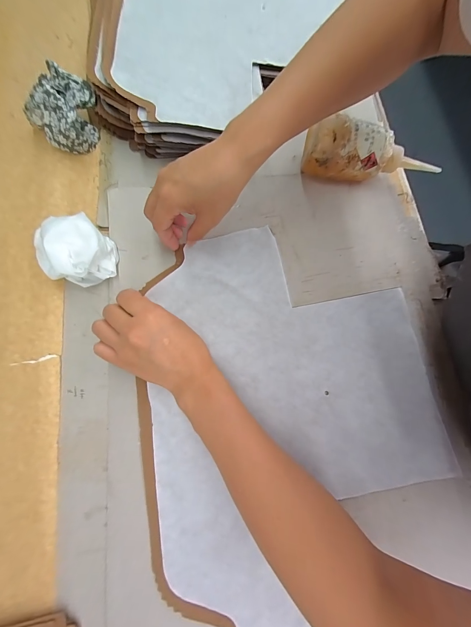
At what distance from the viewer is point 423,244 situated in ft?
1.08

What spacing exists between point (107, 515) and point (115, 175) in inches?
15.82

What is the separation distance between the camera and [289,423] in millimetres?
282

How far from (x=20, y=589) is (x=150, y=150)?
49.3 centimetres

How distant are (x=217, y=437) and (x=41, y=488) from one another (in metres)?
0.19

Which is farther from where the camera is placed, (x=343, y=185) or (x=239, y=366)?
(x=343, y=185)

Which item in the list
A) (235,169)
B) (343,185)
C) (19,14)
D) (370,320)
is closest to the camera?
(235,169)

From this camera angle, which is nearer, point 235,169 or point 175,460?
point 235,169

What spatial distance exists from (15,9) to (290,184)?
1.675 ft

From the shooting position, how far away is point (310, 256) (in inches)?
12.81

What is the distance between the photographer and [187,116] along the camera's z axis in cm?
30.9

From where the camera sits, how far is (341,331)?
302 mm

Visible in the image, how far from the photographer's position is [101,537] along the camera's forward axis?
0.26 meters

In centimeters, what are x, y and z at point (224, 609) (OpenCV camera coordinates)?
(-1.1, 27.6, 24.3)

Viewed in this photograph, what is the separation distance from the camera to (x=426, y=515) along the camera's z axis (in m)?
0.26

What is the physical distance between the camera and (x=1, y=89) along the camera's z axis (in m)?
0.38

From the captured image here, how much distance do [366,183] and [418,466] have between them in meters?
0.34

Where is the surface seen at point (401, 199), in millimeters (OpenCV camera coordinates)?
(222, -152, 347)

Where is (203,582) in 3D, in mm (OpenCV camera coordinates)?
(-30, 255, 247)

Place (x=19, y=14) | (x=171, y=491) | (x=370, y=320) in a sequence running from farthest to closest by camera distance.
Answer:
(x=19, y=14) → (x=370, y=320) → (x=171, y=491)

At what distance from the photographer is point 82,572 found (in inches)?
9.78

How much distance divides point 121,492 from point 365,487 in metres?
0.25

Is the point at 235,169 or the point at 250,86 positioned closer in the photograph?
the point at 235,169
